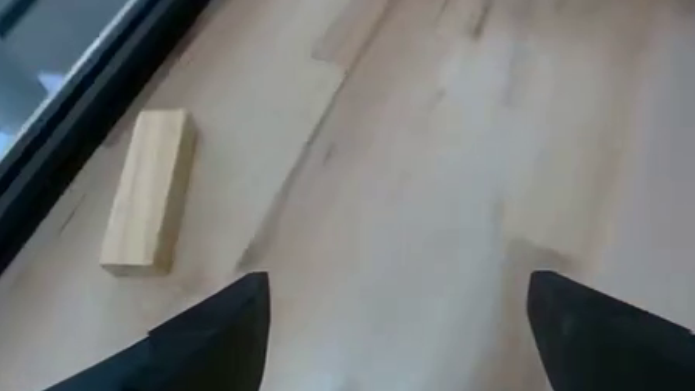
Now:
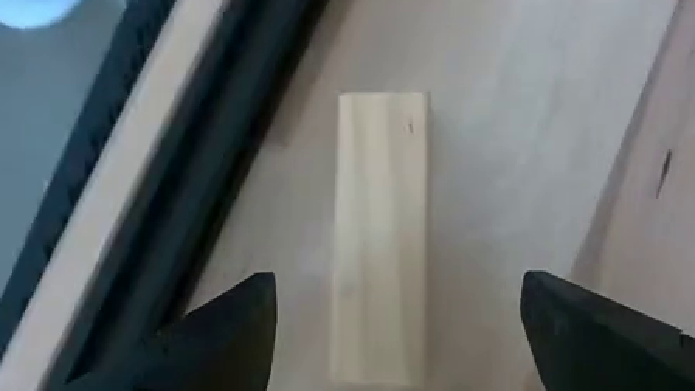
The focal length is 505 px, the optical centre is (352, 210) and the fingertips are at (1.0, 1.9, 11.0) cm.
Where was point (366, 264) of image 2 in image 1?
[135, 196]
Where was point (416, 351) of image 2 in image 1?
[154, 241]
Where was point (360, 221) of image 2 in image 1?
[135, 175]
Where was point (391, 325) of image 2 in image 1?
[142, 228]
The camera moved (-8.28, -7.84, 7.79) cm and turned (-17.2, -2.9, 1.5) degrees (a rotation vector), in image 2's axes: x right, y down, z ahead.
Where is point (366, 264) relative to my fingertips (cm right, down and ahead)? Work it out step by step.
Match in image 1: (135, 196)
Lens distortion: small
With the camera's turn undone = (135, 196) rotated by (17.2, 2.9, -1.5) degrees = (152, 46)
Disparity in y = 46 − 264 = -218 px
Pixels from centre = 46 − 210 = -164 px
Depth = (focal length × move down − pixels from centre × move ahead) ÷ disparity = (505 × (-7.84) − (-164) × 7.79) ÷ (-218) = (-3959.2 − (-1277.56)) ÷ (-218) = -2681.64 ÷ (-218) = 12.3 cm
Right of the camera = (x − centre x) × depth ÷ focal length = (366 − 352) × 12.3 ÷ 505 = 0.3 cm
Down from the camera = (y − centre y) × depth ÷ focal length = (264 − 210) × 12.3 ÷ 505 = 1.3 cm
Offset = (right, down, depth) − fingertips = (0.3, 1.3, 12.3) − (1.0, 1.9, 11.0) = (-0.7, -0.6, 1.3) cm
Between the fingers? maybe
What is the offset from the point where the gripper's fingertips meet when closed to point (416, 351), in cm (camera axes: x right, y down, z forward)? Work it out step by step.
Match in image 1: (154, 241)
Lens distortion: small
With the camera's turn undone = (154, 241) rotated by (17.2, 2.9, -1.5) degrees = (177, 93)
Disparity in y = 93 − 351 = -258 px
Pixels from centre = 93 − 210 = -117 px
Depth = (focal length × move down − pixels from centre × move ahead) ÷ disparity = (505 × (-7.84) − (-117) × 7.79) ÷ (-258) = (-3959.2 − (-911.43)) ÷ (-258) = -3047.77 ÷ (-258) = 11.8 cm
Right of the camera = (x − centre x) × depth ÷ focal length = (416 − 352) × 11.8 ÷ 505 = 1.5 cm
Down from the camera = (y − centre y) × depth ÷ focal length = (351 − 210) × 11.8 ÷ 505 = 3.3 cm
Offset = (right, down, depth) − fingertips = (1.5, 3.3, 11.8) − (1.0, 1.9, 11.0) = (0.5, 1.4, 0.8) cm
Between the fingers? maybe
